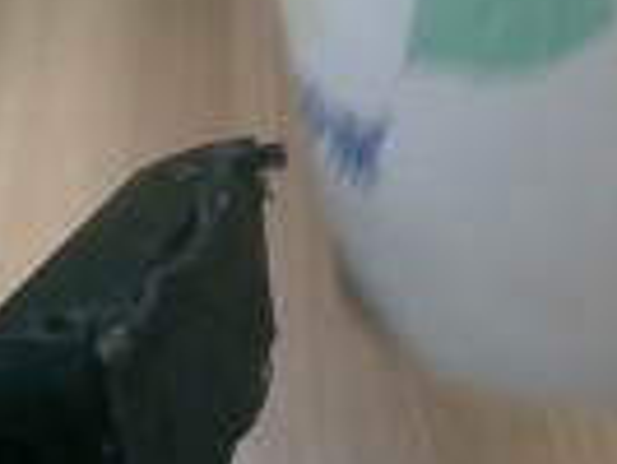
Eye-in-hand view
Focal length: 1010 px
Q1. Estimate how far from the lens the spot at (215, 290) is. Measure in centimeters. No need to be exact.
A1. 9

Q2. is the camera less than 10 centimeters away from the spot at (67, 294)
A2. yes

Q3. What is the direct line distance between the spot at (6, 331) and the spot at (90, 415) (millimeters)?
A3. 8

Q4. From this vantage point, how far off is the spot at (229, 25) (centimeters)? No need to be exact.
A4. 26

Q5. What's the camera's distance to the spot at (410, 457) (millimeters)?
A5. 183

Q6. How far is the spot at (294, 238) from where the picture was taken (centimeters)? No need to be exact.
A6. 22

